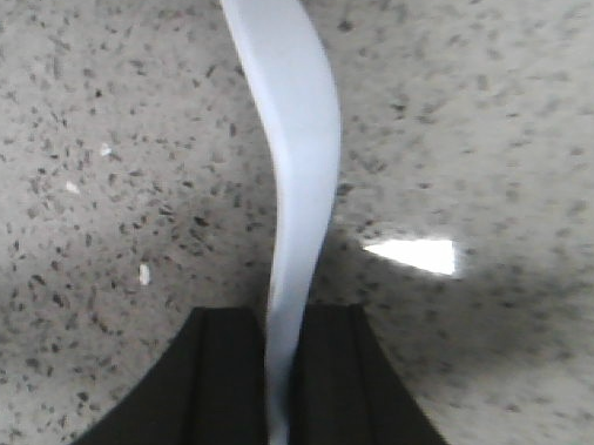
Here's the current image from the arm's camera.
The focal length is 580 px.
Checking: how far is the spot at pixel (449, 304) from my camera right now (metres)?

It's 0.129 m away.

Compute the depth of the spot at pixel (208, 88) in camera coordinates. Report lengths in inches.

The camera is 4.9 in from the spot at pixel (208, 88).

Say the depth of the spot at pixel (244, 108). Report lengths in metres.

Approximately 0.124 m.

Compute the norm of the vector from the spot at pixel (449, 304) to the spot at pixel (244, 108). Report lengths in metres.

Around 0.062 m, point to point.

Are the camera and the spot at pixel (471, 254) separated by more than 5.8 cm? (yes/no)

yes

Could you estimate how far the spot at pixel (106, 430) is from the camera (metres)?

0.073 m or so.

